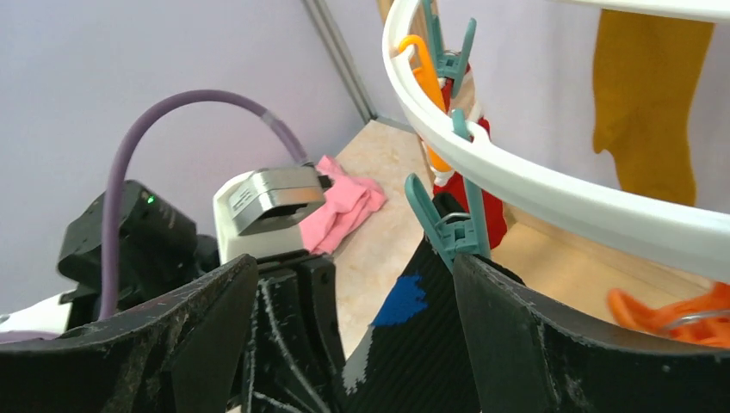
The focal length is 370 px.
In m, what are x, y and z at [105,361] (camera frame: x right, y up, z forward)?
(-0.043, -0.025, 0.060)

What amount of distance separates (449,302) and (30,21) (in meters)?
0.646

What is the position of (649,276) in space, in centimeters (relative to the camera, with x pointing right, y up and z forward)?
(35.3, -8.4, 45.6)

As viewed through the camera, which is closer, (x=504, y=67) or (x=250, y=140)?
(x=504, y=67)

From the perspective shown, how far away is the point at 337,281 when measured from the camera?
660mm

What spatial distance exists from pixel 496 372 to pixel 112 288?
226 millimetres

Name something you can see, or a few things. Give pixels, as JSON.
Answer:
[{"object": "teal clip", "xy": [452, 233]}, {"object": "mustard sock", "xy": [646, 103]}]

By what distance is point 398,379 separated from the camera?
193 millimetres

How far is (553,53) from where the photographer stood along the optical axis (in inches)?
18.74

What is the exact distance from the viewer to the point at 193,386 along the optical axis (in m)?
0.091

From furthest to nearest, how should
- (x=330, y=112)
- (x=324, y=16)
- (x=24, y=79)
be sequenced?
(x=330, y=112), (x=324, y=16), (x=24, y=79)

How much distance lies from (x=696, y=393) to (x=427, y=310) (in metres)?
0.153

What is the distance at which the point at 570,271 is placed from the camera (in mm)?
515

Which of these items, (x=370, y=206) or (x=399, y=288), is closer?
(x=399, y=288)

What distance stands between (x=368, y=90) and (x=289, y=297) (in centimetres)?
71.9

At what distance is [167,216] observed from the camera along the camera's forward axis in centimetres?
24.6

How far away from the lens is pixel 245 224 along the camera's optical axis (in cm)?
20.0

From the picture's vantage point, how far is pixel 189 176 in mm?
712
